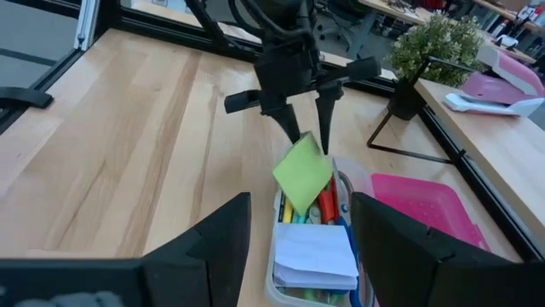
[INFO] the pink tray at (427, 199) lateral offset: 22.9 cm to the right
